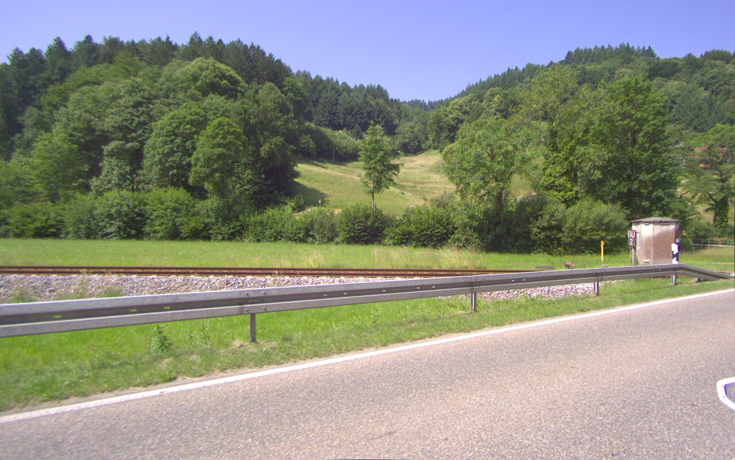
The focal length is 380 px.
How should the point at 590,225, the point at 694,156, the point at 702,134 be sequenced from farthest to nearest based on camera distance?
the point at 702,134, the point at 694,156, the point at 590,225

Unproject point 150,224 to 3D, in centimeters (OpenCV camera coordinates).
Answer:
(-2628, -100, 4512)

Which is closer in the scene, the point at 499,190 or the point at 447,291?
the point at 447,291

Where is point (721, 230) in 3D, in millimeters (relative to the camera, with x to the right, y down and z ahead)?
(64376, -361, 69054)

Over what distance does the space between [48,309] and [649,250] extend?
82.6 ft

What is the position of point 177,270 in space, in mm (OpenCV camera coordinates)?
(-6781, 1277, 13284)

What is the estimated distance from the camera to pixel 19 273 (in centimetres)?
1227

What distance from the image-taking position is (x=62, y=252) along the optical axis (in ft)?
65.0

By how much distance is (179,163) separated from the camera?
244ft

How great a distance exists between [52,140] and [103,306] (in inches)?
2047

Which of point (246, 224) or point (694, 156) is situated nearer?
point (246, 224)

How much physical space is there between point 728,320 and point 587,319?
8.02ft

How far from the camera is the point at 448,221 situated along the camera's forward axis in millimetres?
39218

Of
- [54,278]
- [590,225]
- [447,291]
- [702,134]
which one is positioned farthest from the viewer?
[702,134]

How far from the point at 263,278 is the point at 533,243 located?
95.8 ft

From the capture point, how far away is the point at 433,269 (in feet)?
50.7

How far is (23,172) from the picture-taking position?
154ft

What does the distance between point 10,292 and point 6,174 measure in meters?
62.9

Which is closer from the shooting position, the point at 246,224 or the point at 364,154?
the point at 364,154

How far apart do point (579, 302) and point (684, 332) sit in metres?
2.04

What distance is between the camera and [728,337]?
5429mm

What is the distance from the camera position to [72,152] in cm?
5129

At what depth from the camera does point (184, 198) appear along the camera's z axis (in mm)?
45966
